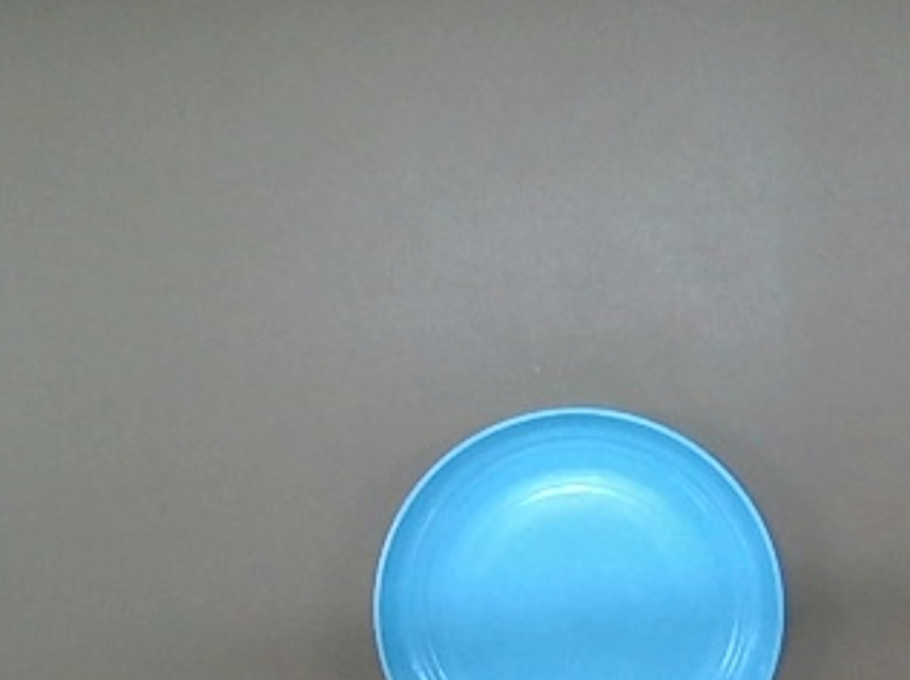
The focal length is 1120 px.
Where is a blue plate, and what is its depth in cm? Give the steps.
Pixel: (578, 603)
Endpoints: (374, 609), (782, 609)
Span in the image = 782 − 374 = 408 px
Actual span ≈ 19.8 cm
Depth = focal length × actual span / span in the image = 1120 × 19.8 / 408 = 54.4 cm
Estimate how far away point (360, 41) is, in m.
0.541
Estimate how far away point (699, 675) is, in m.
0.556
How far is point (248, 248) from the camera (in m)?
0.549
